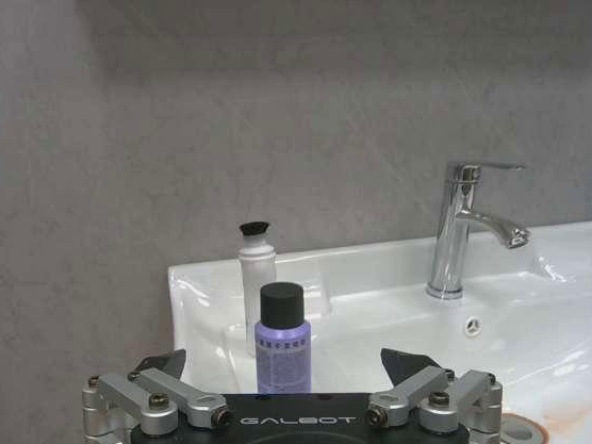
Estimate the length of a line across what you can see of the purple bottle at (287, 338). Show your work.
Real size: about 4.3 cm
Edge pixels: (255, 338), (310, 338)
Apparent size = 310 - 255 = 55 px
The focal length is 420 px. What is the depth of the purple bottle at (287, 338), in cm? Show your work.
Distance = focal length * real size / apparent size = 420 * 4.3 / 55 = 32.8 cm
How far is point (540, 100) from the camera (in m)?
0.654
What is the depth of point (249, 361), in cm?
46.5
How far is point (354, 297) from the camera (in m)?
0.619
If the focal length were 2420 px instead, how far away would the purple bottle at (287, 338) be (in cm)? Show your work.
Distance = focal length * real size / apparent size = 2420 * 4.3 / 55 = 189.2 cm
